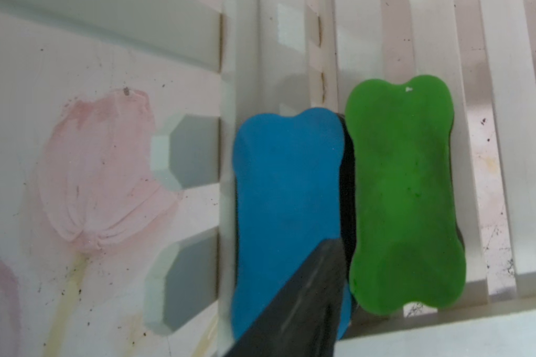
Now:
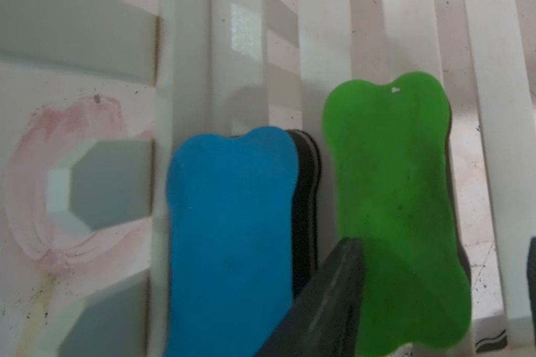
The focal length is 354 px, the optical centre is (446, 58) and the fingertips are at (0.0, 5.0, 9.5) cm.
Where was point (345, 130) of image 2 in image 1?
[364, 121]
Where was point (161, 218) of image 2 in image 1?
[228, 184]
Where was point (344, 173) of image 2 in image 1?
[362, 157]
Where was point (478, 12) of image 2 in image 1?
[491, 14]
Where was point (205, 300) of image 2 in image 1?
[268, 250]
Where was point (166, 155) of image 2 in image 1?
[231, 131]
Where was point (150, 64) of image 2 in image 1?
[216, 53]
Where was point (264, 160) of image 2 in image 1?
[316, 135]
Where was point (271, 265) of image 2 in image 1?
[322, 222]
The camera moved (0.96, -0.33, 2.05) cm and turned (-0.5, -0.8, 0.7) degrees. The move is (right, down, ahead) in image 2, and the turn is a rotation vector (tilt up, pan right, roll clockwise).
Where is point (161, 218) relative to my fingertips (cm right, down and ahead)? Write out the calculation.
In image 1: (228, 184)
Lens distortion: small
With the camera's turn undone = (228, 184) rotated by (0.5, 0.8, -0.7) degrees = (237, 182)
Disparity in x = 237 - 161 = 76 px
Pixels from centre = 237 - 446 = -209 px
Depth = (focal length * move right - pixels from centre * move ahead) / disparity = (354 * 0.96 - (-209) * 2.05) / 76 = (339.84 - (-428.45)) / 76 = 768.29 / 76 = 10.1 cm
Right of the camera: about -8.2 cm
Down from the camera: about 4.3 cm
Offset = (right, down, depth) - fingertips = (-8.2, 4.3, 10.1) - (0.0, 5.0, 9.5) = (-8.2, -0.7, 0.6) cm
Is that point where the fingertips would close? no
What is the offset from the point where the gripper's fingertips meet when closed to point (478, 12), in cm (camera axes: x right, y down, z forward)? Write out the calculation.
In image 1: (491, 14)
Lens distortion: small
With the camera's turn undone = (491, 14) rotated by (0.5, 0.8, -0.7) degrees = (496, 10)
Disparity in x = 496 - 478 = 18 px
Pixels from centre = 496 - 446 = 50 px
Depth = (focal length * move right - pixels from centre * move ahead) / disparity = (354 * 0.96 - 50 * 2.05) / 18 = (339.84 - 102.5) / 18 = 237.34 / 18 = 13.2 cm
Right of the camera = (x - centre x) * depth / focal length = (478 - 446) * 13.2 / 354 = 1.2 cm
Down from the camera = (y - centre y) * depth / focal length = (12 - 58) * 13.2 / 354 = -1.7 cm
Offset = (right, down, depth) - fingertips = (1.2, -1.7, 13.2) - (0.0, 5.0, 9.5) = (1.2, -6.7, 3.7) cm
Is that point where the fingertips would close? no
